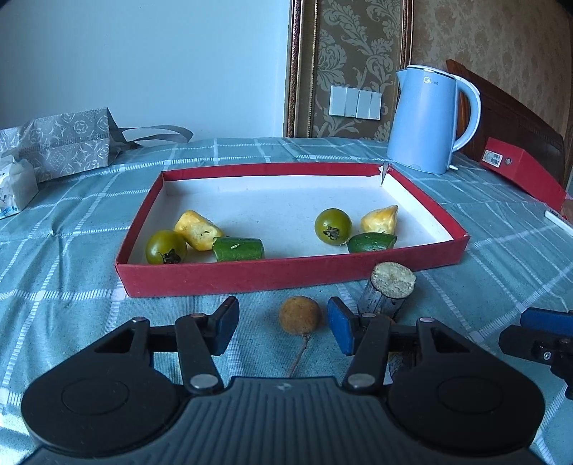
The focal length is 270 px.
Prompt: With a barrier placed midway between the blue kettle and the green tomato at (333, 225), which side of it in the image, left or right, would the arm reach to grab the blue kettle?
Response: right

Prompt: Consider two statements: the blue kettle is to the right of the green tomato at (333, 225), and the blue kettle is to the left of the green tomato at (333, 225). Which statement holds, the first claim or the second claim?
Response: the first claim

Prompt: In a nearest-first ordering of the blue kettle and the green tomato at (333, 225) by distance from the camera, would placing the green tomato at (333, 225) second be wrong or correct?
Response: wrong

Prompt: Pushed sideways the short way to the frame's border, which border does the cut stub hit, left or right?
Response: right

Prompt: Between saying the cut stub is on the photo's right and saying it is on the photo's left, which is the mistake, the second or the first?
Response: the second

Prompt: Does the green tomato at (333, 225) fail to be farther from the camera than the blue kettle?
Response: yes

